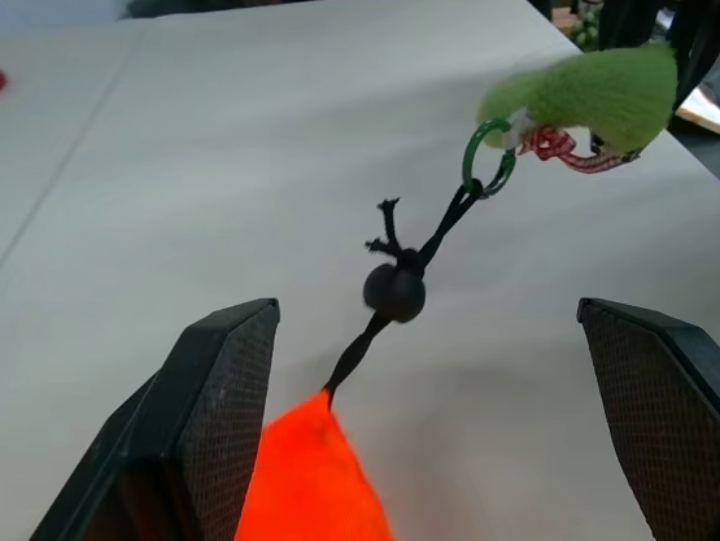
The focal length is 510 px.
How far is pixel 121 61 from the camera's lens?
49.8cm

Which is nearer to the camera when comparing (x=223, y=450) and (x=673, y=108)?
(x=223, y=450)

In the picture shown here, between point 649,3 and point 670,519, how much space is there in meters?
0.15

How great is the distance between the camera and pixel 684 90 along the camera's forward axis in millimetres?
149

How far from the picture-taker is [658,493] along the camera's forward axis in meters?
0.07

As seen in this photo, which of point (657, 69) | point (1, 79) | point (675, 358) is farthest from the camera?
point (1, 79)

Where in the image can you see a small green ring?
(488, 160)

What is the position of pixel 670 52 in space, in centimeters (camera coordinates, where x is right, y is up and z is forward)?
(9.1, 6.4, 14.5)

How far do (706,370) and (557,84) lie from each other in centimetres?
10.5

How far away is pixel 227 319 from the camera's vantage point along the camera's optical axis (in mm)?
83

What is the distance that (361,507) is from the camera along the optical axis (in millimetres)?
145

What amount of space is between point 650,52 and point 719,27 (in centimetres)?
2.4

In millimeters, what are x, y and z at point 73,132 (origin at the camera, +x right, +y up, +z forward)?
(-215, 104, 391)

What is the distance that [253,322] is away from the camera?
88 mm

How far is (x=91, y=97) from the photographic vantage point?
437 mm

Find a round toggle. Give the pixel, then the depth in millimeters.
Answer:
(395,293), 149 millimeters

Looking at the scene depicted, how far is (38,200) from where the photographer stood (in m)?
0.32

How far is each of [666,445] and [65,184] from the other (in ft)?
1.19

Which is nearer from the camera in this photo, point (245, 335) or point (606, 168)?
point (245, 335)
